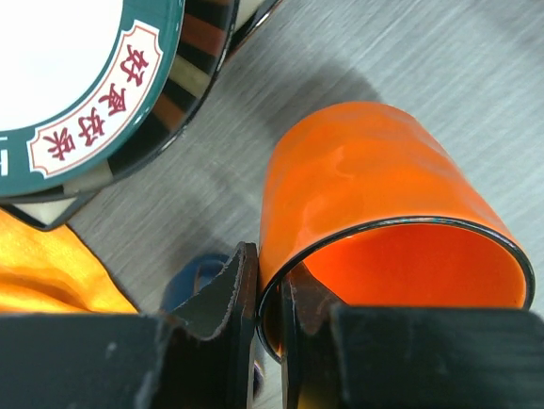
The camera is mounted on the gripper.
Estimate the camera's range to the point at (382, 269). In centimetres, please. 17.6 cm
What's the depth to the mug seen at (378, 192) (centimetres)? 10.1 cm
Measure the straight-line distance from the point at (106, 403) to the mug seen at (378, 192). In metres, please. 0.085 m
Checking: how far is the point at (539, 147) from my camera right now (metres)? 0.221 m
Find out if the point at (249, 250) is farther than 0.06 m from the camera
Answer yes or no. yes
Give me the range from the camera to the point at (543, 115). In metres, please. 0.212 m
